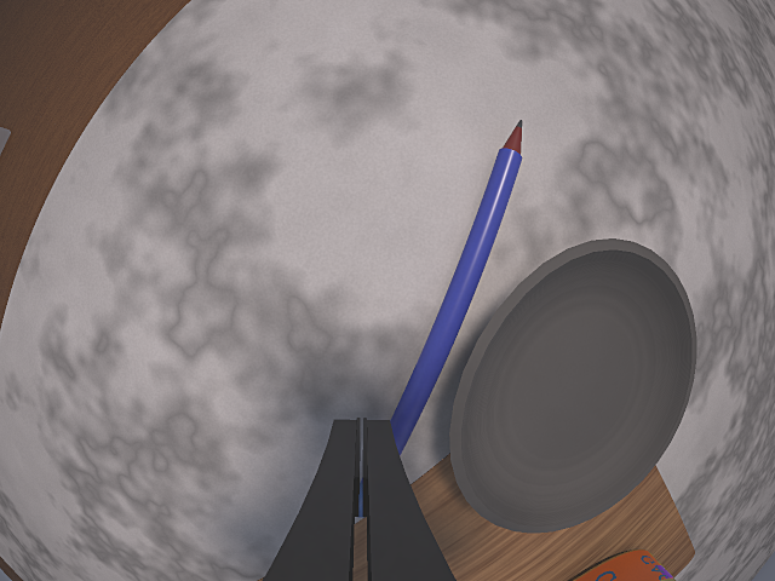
To aim straight at the spot at column 446, row 442, how far up or down in the gripper's own frame should the gripper travel? No need to be exact. Spell it out.
Down by one centimetre
camera to the pen distance pls
No need to be exact. Spell it out.
Nine centimetres
Which way should the end effector shift to line up with the pen, left or right?
Right
Along the approach axis only, how far from the fingertips to the spot at column 446, row 442? No need to be exact. Spell it out.
One centimetre
how far left-right is the spot at column 609, row 530 relative to the hand
No need to be exact. Spell it out.
Right by eleven centimetres
